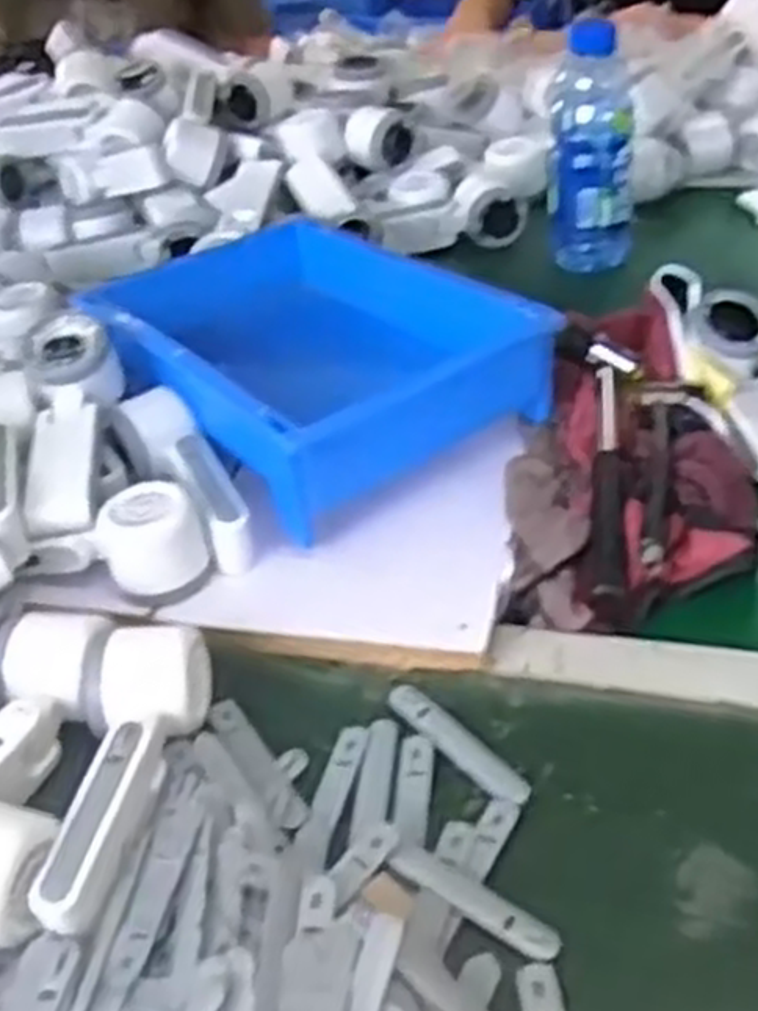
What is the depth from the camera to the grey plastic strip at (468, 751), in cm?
58.1
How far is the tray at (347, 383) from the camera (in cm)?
80.9
